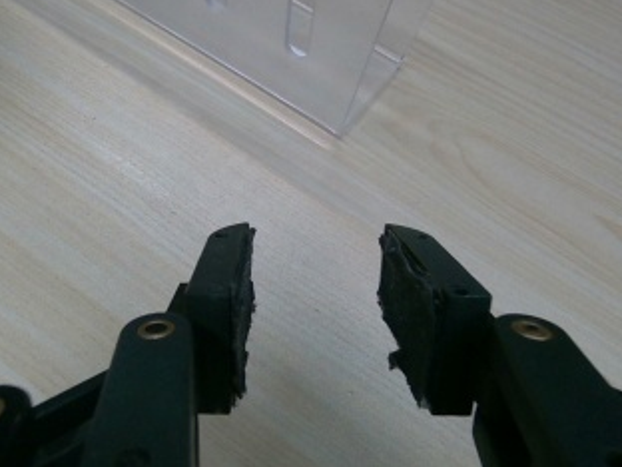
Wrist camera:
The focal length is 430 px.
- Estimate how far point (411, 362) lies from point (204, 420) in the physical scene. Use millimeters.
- ~74 mm
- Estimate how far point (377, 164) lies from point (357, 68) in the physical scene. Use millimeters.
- ~45 mm
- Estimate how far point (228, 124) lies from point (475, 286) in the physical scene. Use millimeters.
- ~133 mm
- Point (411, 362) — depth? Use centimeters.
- ~8.5 cm
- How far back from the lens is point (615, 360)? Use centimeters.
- ~16.7 cm
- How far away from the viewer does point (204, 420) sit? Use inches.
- ~5.0 in
